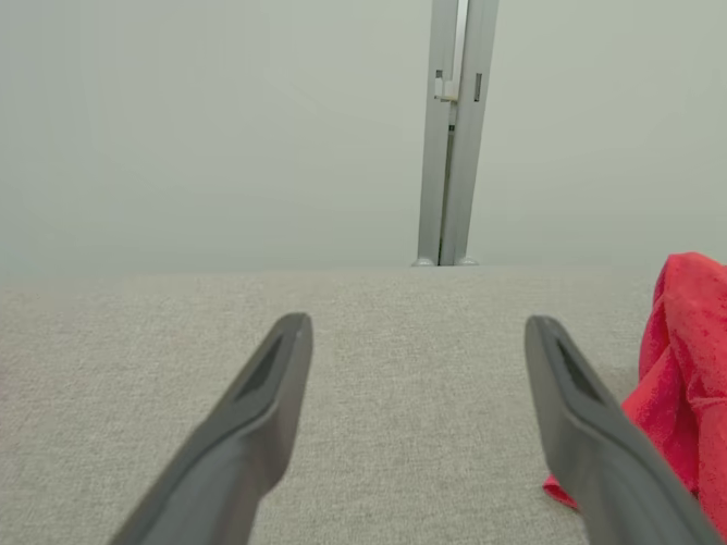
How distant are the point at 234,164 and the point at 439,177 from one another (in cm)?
27.6

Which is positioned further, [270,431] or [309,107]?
[309,107]

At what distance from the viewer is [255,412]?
7.9 cm

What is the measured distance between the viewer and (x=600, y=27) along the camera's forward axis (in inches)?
26.26

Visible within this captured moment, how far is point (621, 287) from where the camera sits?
16.90 inches

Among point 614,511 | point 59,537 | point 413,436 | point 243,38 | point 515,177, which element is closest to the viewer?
point 614,511

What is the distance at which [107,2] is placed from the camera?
2.057ft

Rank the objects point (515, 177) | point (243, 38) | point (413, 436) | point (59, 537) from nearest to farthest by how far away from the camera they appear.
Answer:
point (59, 537) < point (413, 436) < point (243, 38) < point (515, 177)

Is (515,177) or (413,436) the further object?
(515,177)

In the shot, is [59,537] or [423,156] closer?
[59,537]

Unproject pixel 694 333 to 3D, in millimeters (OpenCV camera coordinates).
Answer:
(149, 27, 225)

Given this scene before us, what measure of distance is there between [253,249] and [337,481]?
0.557 meters

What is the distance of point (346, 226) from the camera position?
76.2cm

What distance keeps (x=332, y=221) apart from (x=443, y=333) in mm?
425

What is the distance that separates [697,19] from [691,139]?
16.0cm

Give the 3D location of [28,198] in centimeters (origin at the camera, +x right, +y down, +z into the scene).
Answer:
(-43.4, -9.6, 71.8)

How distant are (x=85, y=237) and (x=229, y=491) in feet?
2.522

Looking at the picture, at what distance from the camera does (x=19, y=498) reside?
0.242m

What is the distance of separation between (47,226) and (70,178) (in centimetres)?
7.8

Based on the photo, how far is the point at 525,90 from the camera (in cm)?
69.7

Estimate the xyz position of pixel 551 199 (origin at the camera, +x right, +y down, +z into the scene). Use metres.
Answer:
(0.276, -0.108, 0.764)

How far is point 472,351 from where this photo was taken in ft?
1.110

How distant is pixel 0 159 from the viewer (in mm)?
694
